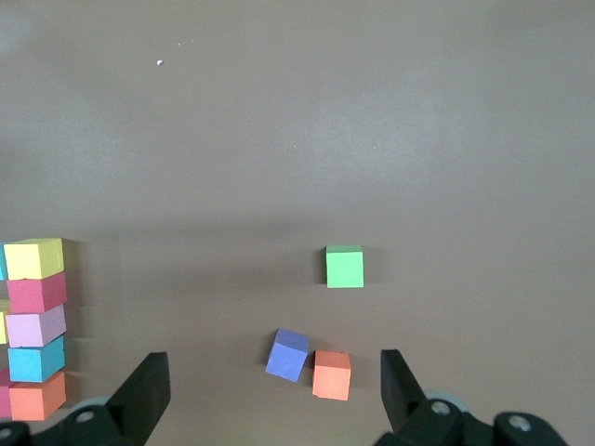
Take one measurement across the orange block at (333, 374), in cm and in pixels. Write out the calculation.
Actual size ≈ 6.3 cm
Opposite edges: (313, 373), (349, 376)
Size in the image = sqrt((349 - 313)^2 + (376 - 373)^2) = 36 px
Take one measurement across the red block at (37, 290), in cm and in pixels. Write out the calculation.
Actual size ≈ 5.9 cm
Opposite edges: (35, 279), (41, 312)
Size in the image = sqrt((41 - 35)^2 + (312 - 279)^2) = 34 px
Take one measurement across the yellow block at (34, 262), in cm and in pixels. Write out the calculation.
Actual size ≈ 6.8 cm
Opposite edges: (34, 239), (34, 279)
Size in the image = 279 - 239 = 40 px
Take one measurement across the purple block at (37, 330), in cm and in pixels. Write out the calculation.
Actual size ≈ 5.7 cm
Opposite edges: (34, 314), (40, 345)
Size in the image = sqrt((40 - 34)^2 + (345 - 314)^2) = 32 px
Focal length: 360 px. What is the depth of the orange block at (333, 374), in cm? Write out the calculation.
Distance = focal length * actual size / size in the image = 360 * 6.3 / 36 = 63.0 cm
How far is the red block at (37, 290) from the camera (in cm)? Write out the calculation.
Distance = focal length * actual size / size in the image = 360 * 5.9 / 34 = 62.5 cm
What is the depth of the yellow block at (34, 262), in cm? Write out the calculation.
Distance = focal length * actual size / size in the image = 360 * 6.8 / 40 = 61.2 cm
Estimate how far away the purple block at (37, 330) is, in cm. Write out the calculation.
Distance = focal length * actual size / size in the image = 360 * 5.7 / 32 = 64.1 cm
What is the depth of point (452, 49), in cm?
59.2
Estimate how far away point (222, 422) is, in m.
0.70
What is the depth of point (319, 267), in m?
0.65
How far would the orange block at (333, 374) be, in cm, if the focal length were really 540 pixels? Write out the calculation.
Distance = focal length * actual size / size in the image = 540 * 6.3 / 36 = 94.5 cm
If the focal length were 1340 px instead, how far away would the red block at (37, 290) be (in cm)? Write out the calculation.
Distance = focal length * actual size / size in the image = 1340 * 5.9 / 34 = 232.5 cm
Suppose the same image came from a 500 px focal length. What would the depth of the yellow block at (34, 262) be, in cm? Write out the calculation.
Distance = focal length * actual size / size in the image = 500 * 6.8 / 40 = 85.0 cm
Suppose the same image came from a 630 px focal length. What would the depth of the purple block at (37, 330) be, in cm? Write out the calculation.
Distance = focal length * actual size / size in the image = 630 * 5.7 / 32 = 112.2 cm
